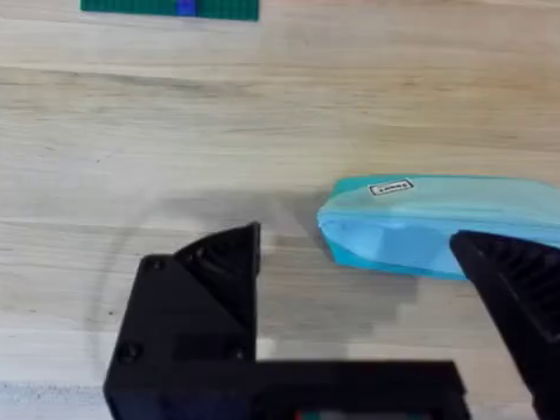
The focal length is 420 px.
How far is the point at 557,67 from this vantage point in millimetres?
411

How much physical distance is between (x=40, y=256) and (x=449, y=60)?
40.9 centimetres

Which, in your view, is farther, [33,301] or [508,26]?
[508,26]

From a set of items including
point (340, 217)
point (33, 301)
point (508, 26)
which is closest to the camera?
point (340, 217)

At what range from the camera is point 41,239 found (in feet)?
1.19

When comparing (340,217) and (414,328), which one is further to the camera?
(414,328)

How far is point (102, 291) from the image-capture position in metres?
0.36

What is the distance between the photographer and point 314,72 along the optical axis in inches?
15.46

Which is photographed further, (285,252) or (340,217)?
(285,252)

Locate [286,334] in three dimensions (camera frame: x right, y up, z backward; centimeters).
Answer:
(0.5, -10.8, -37.0)

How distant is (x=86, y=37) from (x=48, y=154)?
11.2cm

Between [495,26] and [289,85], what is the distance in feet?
0.67

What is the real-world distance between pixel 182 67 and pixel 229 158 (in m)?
0.09

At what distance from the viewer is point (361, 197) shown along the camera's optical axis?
334 mm

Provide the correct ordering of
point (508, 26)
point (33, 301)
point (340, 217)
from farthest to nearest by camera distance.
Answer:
point (508, 26) → point (33, 301) → point (340, 217)

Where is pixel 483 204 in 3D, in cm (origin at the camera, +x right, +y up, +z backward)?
(14.8, 0.4, -31.6)

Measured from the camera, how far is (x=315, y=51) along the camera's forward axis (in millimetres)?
395

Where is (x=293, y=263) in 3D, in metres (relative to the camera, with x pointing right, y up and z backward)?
(0.012, -0.047, -0.376)

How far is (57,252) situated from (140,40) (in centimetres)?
20.4

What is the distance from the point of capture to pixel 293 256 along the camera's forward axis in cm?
37.6

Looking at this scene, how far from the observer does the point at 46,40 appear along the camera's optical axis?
1.238 ft

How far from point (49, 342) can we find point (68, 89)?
223mm

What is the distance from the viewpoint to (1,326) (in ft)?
1.16
